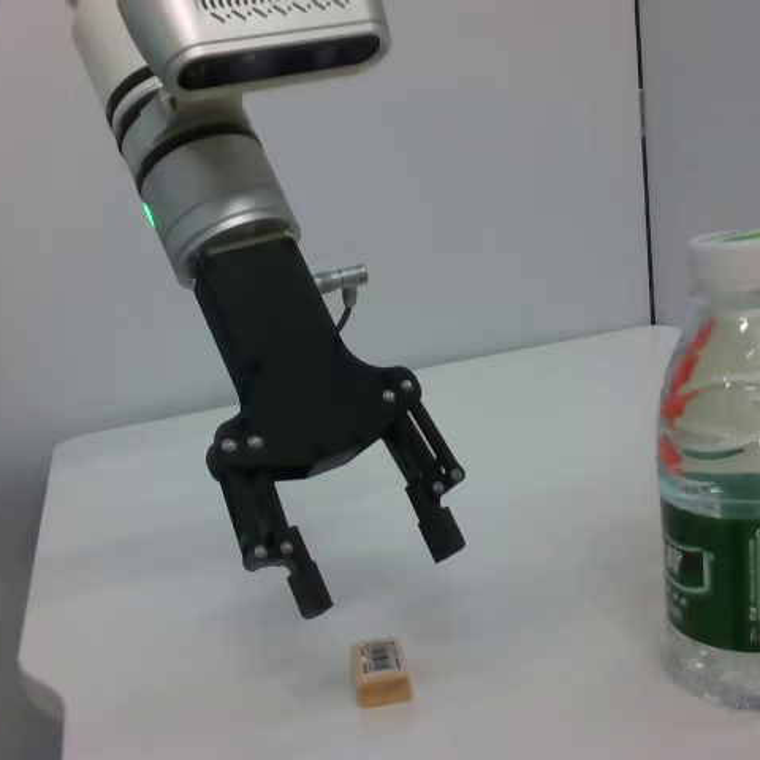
Edge to edge, the eraser spans 2.3 centimeters.
The depth at the eraser is 40.7 centimeters.
